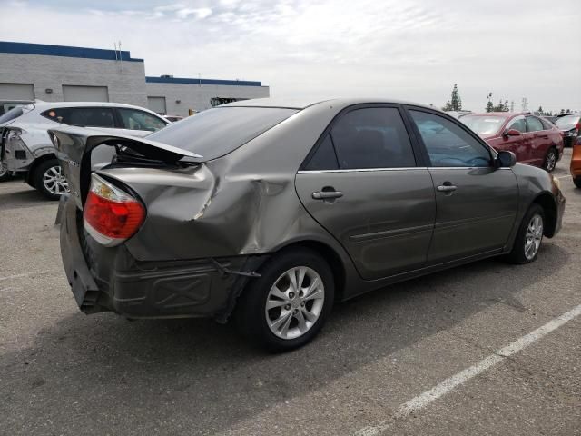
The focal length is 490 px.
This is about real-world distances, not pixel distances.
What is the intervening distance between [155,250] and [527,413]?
2.09 meters

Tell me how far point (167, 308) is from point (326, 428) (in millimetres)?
1031

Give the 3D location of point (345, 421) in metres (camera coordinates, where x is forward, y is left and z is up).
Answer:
(2.45, -0.27, -1.02)

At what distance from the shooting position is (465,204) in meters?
4.00

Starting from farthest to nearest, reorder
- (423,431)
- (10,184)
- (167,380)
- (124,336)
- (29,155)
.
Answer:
(10,184) → (29,155) → (124,336) → (167,380) → (423,431)

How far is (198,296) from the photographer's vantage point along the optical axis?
2.71 meters

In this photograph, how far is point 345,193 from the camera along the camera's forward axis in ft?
10.5

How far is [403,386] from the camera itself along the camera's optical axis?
2.76m

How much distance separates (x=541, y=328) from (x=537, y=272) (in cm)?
137

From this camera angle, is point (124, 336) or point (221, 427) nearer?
point (221, 427)

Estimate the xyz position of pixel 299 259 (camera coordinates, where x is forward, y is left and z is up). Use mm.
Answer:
(3000, -53, -252)

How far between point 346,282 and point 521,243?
93.1 inches

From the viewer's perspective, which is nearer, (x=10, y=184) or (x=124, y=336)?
(x=124, y=336)

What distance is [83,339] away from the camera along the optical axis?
3.30 m

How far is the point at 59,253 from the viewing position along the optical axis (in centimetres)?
521

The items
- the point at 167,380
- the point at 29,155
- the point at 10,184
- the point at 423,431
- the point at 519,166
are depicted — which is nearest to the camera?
the point at 423,431

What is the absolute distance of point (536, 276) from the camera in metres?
4.61

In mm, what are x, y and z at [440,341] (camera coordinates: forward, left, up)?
(3291, -1005, -829)

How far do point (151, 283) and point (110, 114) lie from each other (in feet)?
23.3

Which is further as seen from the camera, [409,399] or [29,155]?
[29,155]

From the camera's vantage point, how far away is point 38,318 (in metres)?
3.62

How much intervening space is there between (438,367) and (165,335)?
1.80 m

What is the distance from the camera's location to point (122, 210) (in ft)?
8.14
